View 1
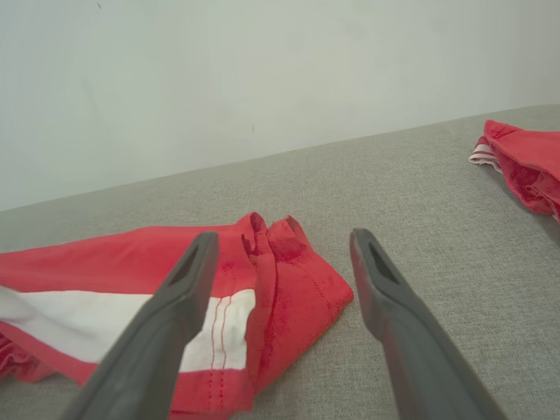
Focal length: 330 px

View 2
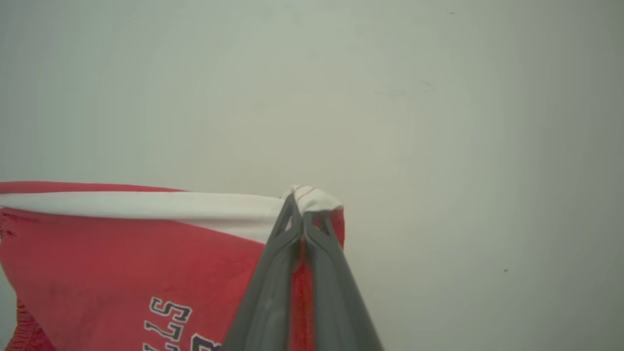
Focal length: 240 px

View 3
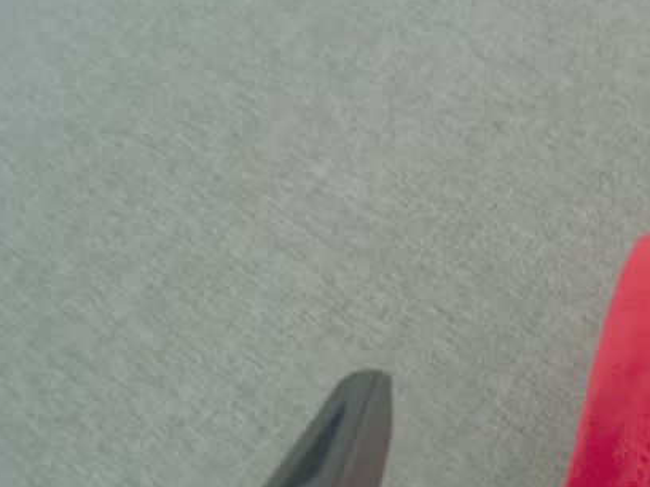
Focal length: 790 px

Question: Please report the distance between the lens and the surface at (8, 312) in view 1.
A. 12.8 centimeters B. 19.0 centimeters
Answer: B

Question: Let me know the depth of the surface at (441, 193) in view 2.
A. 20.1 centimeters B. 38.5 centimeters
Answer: B

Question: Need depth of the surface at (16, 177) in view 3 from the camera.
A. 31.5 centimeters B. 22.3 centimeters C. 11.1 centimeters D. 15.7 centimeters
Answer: A

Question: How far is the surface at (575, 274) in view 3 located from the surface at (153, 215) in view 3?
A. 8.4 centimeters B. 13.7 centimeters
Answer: B

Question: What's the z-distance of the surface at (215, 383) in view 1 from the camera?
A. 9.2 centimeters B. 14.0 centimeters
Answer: B

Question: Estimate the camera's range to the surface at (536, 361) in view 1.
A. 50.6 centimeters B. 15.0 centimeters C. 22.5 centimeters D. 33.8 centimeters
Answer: B

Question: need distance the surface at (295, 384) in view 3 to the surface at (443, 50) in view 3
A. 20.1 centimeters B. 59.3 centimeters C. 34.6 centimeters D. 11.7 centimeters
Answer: D

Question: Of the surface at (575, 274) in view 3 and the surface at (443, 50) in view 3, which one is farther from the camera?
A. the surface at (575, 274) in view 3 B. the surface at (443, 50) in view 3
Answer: B

